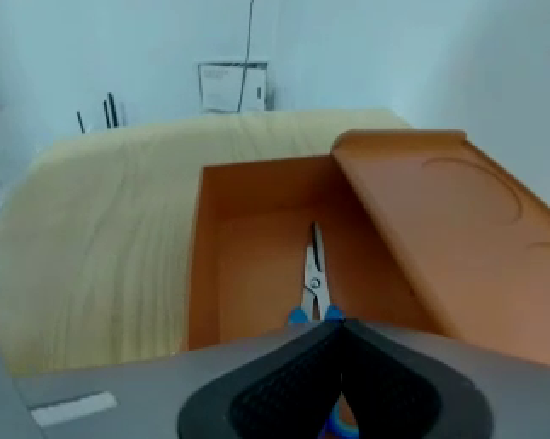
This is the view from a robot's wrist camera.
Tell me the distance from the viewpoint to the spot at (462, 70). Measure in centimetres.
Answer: Around 26.3 centimetres.
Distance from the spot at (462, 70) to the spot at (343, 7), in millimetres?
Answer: Somewhere around 426 millimetres.
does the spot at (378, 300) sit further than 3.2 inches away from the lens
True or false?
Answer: True.
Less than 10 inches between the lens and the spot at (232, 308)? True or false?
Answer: True.
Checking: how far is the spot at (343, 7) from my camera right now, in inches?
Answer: The camera is 20.2 inches from the spot at (343, 7).
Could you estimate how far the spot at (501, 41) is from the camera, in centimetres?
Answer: 19.1 centimetres.
